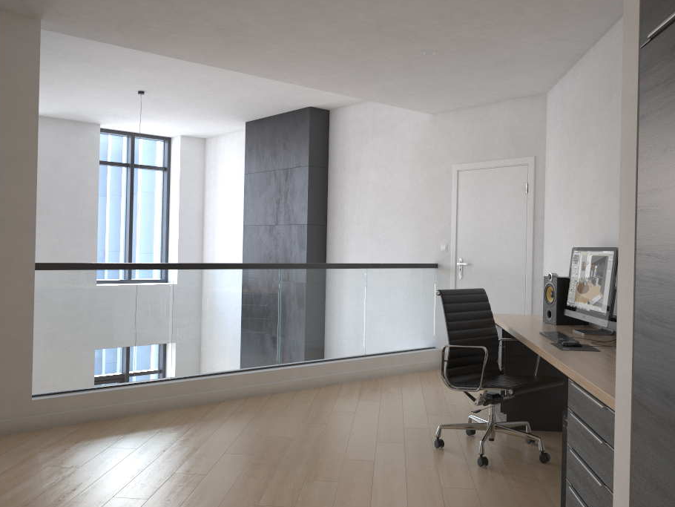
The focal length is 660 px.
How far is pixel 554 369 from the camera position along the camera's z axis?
4.59 metres

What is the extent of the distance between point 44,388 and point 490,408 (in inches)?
117

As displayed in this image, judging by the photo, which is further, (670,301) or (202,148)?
(202,148)

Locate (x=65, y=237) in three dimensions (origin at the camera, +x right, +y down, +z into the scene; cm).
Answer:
(-392, -23, 949)

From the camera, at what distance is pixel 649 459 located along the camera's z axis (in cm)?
195

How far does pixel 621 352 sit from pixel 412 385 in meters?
3.94

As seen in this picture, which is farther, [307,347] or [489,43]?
[307,347]

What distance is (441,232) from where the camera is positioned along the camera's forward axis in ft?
22.8

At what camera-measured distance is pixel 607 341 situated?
3.75 metres

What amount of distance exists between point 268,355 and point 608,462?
3.67 m

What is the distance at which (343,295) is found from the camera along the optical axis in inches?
243

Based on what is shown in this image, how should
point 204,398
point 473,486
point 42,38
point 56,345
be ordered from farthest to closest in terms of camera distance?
point 42,38
point 204,398
point 56,345
point 473,486

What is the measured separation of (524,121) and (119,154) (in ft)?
22.1

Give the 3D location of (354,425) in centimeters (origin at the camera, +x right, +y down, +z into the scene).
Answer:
(12, 121, 463)

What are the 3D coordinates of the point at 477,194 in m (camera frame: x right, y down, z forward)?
(1.40, -0.60, 6.60)

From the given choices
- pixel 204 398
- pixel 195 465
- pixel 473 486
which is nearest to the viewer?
pixel 473 486

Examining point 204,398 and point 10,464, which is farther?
point 204,398

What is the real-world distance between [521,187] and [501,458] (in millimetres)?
2989

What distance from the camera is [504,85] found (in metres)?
5.76

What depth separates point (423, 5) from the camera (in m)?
3.90

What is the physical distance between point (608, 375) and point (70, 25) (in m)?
3.94

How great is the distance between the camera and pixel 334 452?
402 cm

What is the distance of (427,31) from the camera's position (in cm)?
437
